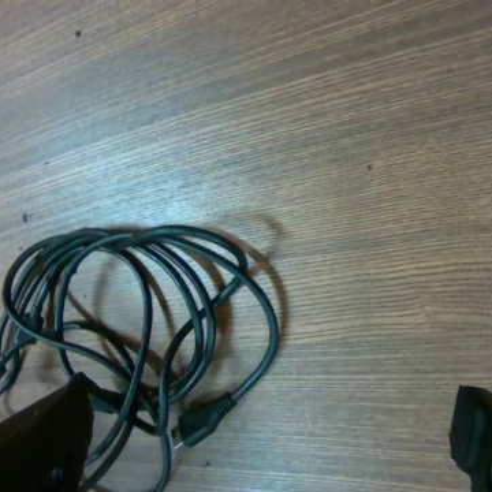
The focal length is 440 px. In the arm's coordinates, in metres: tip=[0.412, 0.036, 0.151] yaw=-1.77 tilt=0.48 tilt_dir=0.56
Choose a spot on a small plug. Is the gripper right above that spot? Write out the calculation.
Small plug: pixel (202, 417)
Where the gripper would land: (377, 285)
Offset right in the image ≈ -0.111 m
Offset up in the image ≈ -0.097 m
Image right, in the arm's axes = (cos(yaw), sin(yaw)) = (cos(-1.77), sin(-1.77)) = (-0.198, -0.980)
Image up, in the arm's axes = (-sin(yaw), cos(yaw)) = (0.980, -0.198)
Move = offset right · image right + offset up · image up = -0.111 · (-0.198, -0.980) + (-0.097) · (0.980, -0.198) = (-0.073, 0.128) m
Goal = tip + move = (0.412, 0.036) + (-0.073, 0.128) = (0.339, 0.164) m
Length of the move = √((-0.073)² + 0.128²) = 0.147 m
Lined up (within 0.02 m)? 0.147 ≥ 0.02, so no
